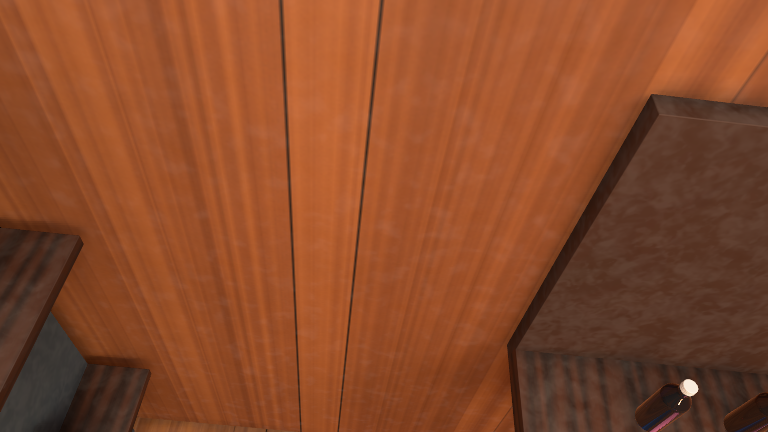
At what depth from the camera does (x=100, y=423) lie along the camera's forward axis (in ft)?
5.110

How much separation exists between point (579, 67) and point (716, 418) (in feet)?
3.380

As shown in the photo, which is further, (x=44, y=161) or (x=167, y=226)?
(x=167, y=226)

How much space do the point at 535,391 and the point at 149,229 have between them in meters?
0.974

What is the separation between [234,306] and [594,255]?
0.883 m

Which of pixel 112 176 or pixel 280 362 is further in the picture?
pixel 280 362

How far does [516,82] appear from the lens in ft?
2.876

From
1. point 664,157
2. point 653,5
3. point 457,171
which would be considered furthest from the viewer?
point 457,171

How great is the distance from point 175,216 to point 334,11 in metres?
0.603

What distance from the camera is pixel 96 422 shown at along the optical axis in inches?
61.34

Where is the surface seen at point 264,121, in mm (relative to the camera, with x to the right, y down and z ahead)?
(-204, -162, 967)

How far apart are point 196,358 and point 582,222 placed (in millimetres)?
1207

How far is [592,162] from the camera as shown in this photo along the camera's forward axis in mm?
997

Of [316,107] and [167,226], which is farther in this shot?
[167,226]

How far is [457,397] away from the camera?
5.983 feet

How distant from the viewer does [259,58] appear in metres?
0.870

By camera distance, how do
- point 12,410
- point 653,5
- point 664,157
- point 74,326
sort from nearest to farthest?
point 653,5 < point 664,157 < point 12,410 < point 74,326

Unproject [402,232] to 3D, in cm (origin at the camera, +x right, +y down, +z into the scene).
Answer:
(3.9, 3.4, 118.1)

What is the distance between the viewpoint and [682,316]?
4.188ft

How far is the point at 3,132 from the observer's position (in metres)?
1.023

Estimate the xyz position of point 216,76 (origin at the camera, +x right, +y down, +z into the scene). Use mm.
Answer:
(-266, -222, 900)

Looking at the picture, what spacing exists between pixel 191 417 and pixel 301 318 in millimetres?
932

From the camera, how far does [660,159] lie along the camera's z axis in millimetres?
915
